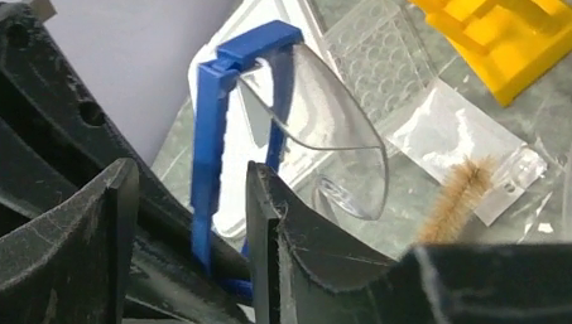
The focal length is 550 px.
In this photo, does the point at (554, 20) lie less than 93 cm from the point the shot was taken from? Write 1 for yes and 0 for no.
1
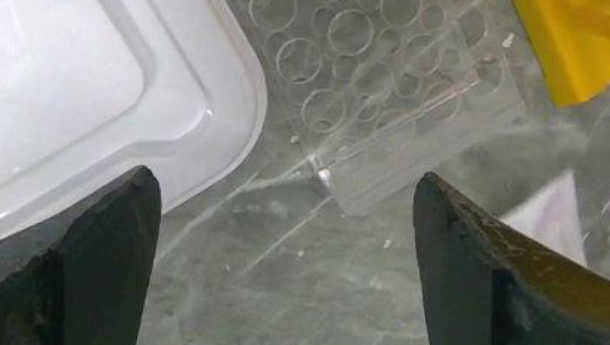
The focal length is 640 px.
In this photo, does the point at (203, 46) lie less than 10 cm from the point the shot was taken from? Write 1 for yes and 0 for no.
0
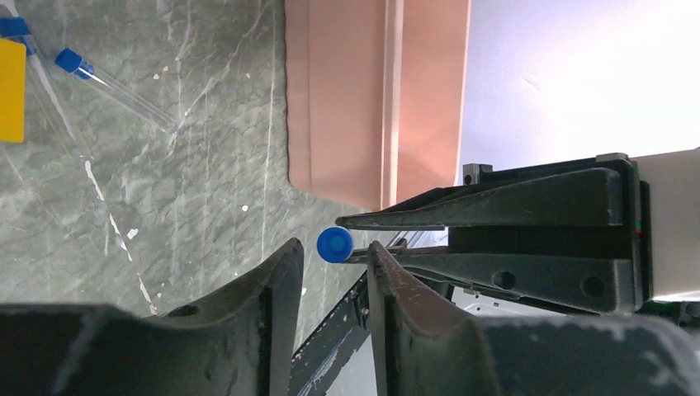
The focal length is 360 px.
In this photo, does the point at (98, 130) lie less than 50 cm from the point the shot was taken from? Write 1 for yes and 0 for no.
1
